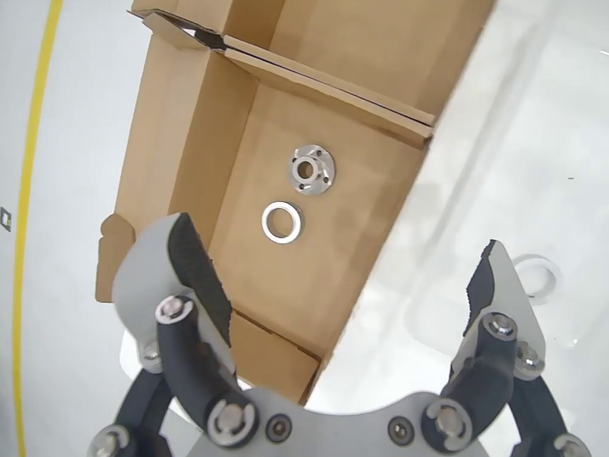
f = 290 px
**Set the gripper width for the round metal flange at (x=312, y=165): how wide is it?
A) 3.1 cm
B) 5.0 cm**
B

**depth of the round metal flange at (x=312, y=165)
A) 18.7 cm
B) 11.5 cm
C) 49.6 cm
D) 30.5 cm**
D

